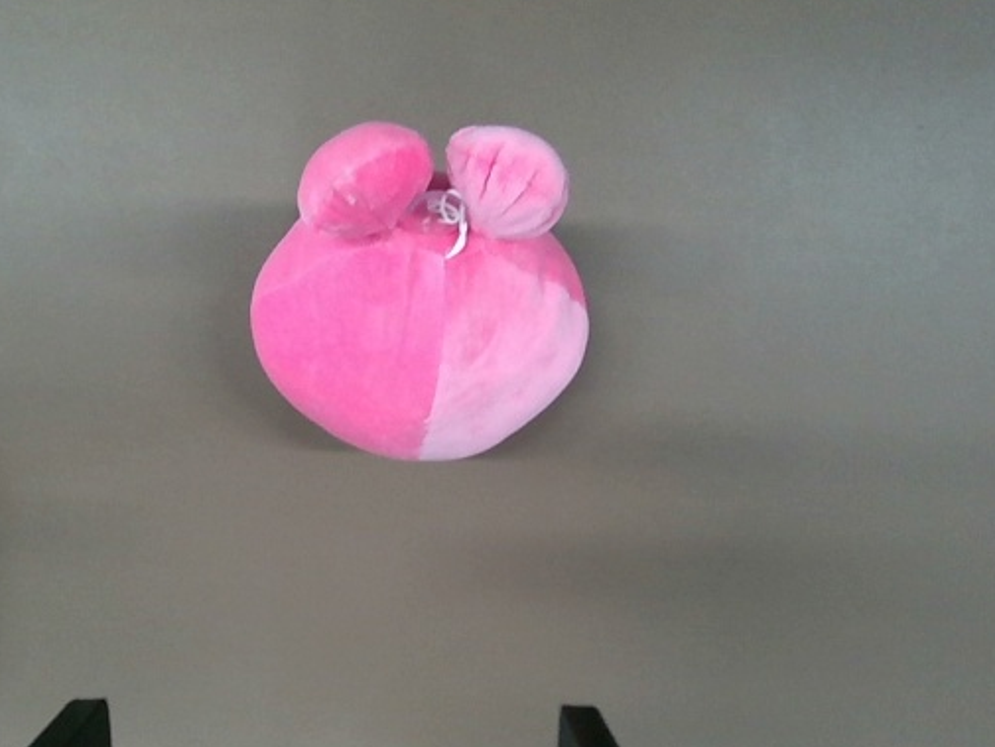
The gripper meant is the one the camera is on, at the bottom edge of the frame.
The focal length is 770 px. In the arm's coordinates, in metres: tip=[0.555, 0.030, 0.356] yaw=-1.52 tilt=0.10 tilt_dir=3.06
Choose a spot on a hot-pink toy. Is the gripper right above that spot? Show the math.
Hot-pink toy: pixel (420, 324)
Where the gripper would land: (375, 452)
Error right in the image ≈ 0.024 m
Error up in the image ≈ 0.074 m
Image right, in the arm's axes = (cos(yaw), sin(yaw)) = (cos(-1.52), sin(-1.52)) = (0.051, -0.999)
Image up, in the arm's axes = (-sin(yaw), cos(yaw)) = (0.999, 0.051)
Move = error right × image right + error up × image up = 0.024 × (0.051, -0.999) + 0.074 × (0.999, 0.051) = (0.075, -0.020) m
Target = tip + move = (0.555, 0.030) + (0.075, -0.020) = (0.630, 0.010) m
Distance to move = √(0.075² + (-0.020)²) = 0.078 m
Lined up (within 0.02 m)? 0.078 ≥ 0.02, so no
